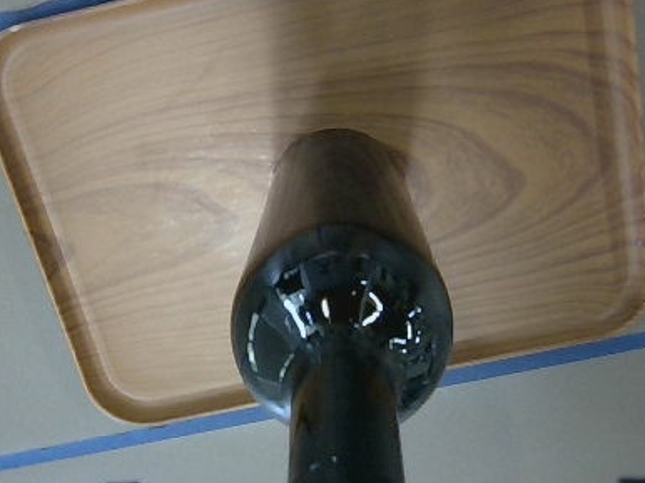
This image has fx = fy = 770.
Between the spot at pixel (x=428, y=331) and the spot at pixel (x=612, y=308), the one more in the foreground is the spot at pixel (x=428, y=331).
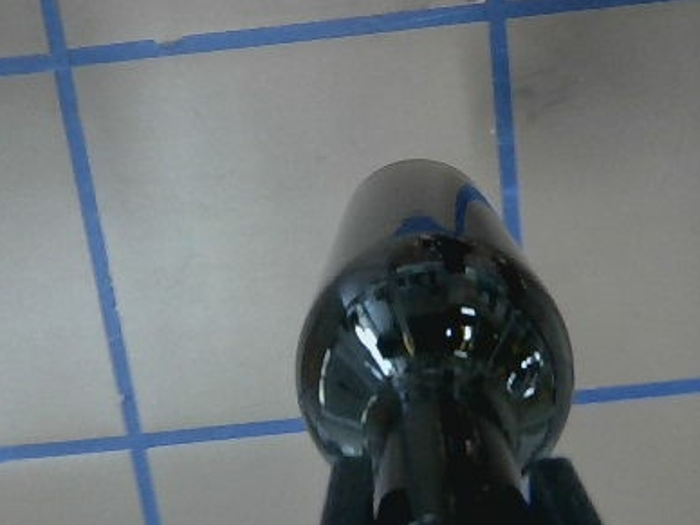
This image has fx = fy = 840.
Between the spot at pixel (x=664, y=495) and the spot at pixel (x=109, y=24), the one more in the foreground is the spot at pixel (x=109, y=24).
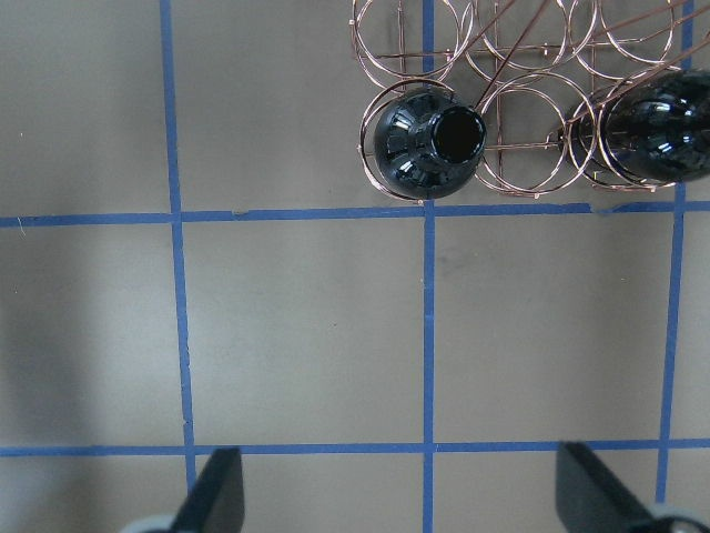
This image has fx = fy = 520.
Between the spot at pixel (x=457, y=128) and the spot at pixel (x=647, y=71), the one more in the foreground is the spot at pixel (x=457, y=128).
